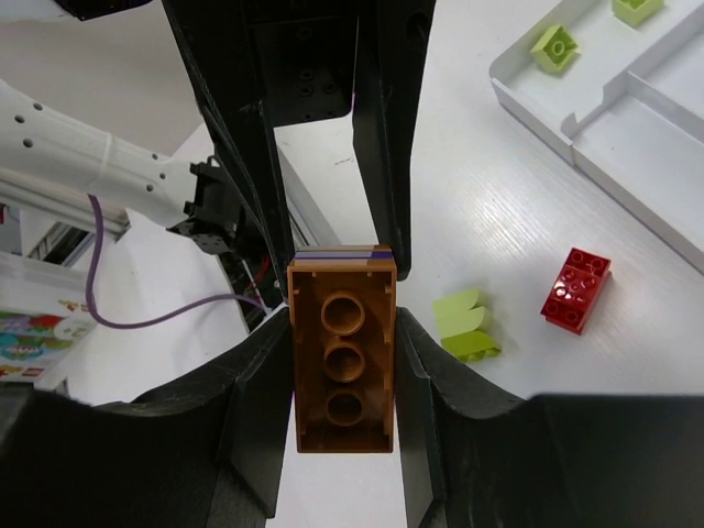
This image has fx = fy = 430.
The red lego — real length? About 2.6 inches
